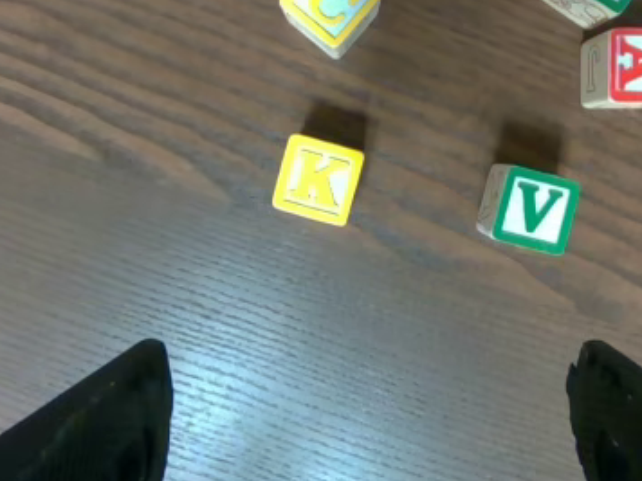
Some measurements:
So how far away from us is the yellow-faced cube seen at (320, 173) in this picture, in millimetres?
It's roughly 228 mm from the lens.

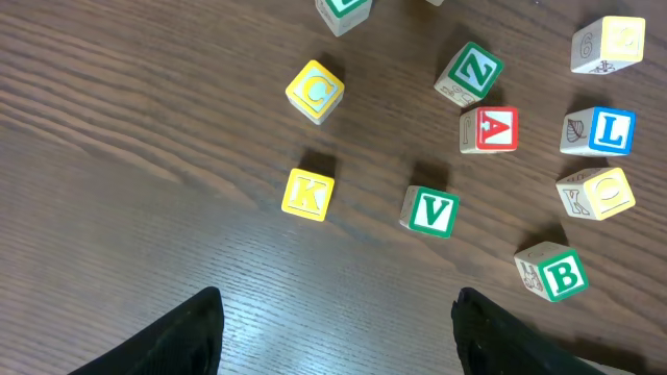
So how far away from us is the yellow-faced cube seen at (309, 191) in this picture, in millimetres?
It's roughly 228 mm from the lens.

